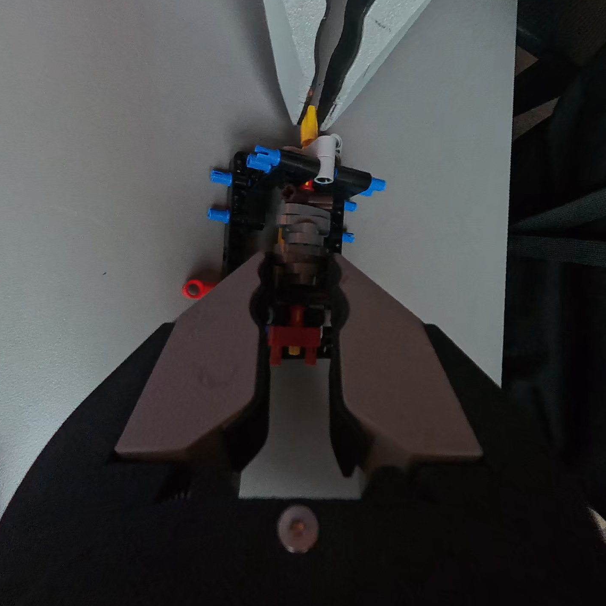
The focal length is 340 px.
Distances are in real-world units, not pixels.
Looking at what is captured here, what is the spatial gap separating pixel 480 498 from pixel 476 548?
0.01 meters

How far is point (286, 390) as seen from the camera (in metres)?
0.17

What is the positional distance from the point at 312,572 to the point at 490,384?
0.05 meters

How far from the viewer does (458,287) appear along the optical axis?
0.717 ft

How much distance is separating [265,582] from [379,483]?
0.02 meters

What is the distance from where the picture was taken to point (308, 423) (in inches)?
6.91

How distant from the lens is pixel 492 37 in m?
0.22

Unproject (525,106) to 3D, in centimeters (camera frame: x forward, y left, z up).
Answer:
(41.3, -27.3, 24.2)

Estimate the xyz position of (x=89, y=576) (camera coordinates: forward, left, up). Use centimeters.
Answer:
(4.7, 2.8, -3.6)

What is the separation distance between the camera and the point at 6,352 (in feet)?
0.39

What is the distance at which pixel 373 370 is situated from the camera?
81 millimetres

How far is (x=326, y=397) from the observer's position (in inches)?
7.06

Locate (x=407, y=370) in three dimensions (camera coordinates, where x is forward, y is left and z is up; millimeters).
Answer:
(81, -25, -16)

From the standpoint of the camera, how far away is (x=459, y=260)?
0.22 meters

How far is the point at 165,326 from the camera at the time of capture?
0.308 feet

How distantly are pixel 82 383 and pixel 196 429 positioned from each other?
8.8cm
